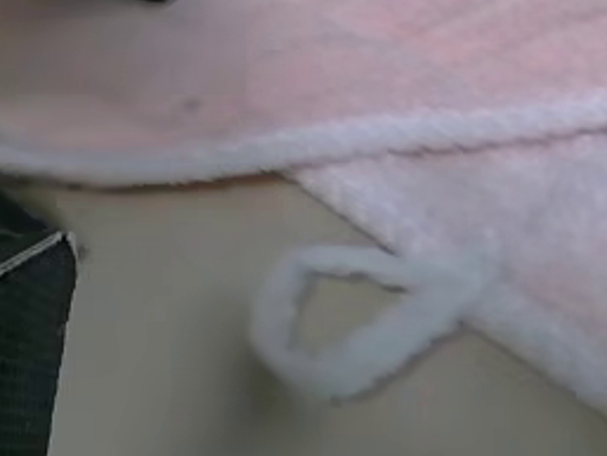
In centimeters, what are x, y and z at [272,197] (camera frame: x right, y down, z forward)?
(-0.6, -0.6, 18.9)

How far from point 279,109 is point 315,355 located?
0.196 feet

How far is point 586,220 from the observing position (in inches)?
7.22

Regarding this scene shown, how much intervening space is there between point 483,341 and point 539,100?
6.2 cm

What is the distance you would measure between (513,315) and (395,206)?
0.032 meters

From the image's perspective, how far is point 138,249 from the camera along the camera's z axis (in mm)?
177

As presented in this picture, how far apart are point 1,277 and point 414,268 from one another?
0.105 m

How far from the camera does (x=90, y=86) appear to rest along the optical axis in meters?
0.207

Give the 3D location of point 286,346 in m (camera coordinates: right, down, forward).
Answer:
(-0.003, 0.020, 0.163)

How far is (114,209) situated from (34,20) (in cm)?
6.5

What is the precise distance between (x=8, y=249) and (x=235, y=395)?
7.1cm

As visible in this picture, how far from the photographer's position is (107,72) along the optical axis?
0.209 meters

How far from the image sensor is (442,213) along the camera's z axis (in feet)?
0.605

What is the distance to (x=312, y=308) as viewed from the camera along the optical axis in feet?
0.554

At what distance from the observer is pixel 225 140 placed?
0.193 m

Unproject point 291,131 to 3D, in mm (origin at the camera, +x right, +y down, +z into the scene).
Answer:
(-2, -20, 193)

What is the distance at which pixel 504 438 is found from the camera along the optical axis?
0.502 feet

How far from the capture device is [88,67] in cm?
21.1
